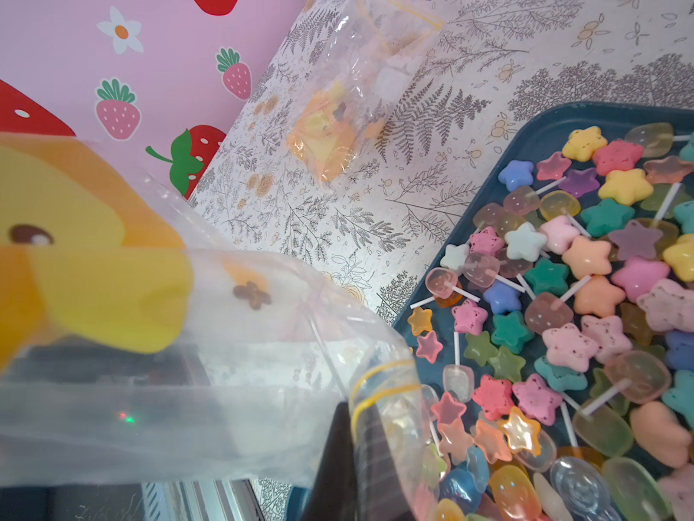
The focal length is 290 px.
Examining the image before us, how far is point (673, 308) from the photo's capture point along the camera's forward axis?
0.432 ft

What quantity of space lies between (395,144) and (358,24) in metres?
0.267

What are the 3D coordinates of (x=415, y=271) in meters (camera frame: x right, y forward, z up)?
(0.060, 0.254, -0.009)

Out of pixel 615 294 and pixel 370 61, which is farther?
pixel 370 61

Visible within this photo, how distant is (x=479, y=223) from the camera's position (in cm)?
22.3

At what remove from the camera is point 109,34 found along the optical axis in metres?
0.514

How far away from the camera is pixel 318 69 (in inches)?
18.89

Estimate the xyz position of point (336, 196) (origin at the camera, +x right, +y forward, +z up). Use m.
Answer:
(-0.011, 0.349, 0.072)

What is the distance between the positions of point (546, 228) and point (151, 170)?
0.720 metres

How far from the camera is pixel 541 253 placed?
186 mm

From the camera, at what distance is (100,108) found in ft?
1.784

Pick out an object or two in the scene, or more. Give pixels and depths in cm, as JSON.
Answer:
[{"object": "candies", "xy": [600, 297], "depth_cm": 15.8}]

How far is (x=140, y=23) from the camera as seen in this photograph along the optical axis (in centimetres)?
52.9

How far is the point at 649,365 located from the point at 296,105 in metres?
0.508

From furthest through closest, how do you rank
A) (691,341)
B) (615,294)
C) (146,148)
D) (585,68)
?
(146,148), (585,68), (615,294), (691,341)

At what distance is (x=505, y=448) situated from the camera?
165 millimetres

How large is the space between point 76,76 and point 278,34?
15.48 inches
